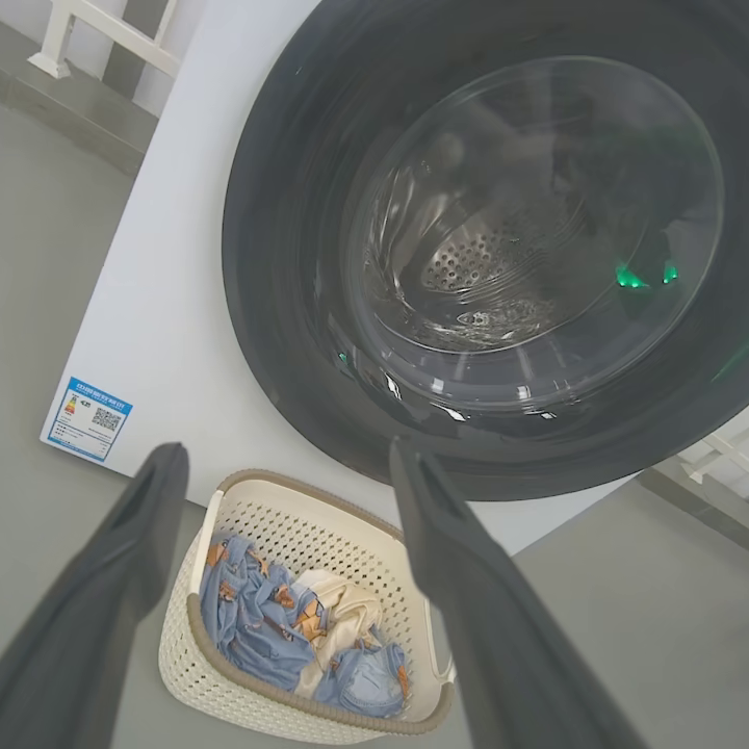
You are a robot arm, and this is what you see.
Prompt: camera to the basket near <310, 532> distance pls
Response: 59 cm, roughly.

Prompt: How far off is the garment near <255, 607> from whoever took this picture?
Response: About 50 cm from the camera.

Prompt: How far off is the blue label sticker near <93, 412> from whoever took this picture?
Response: 51 cm, roughly.

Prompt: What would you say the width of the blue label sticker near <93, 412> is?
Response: Somewhere near 7 cm.

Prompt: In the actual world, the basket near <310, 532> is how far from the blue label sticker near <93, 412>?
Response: Somewhere around 27 cm.

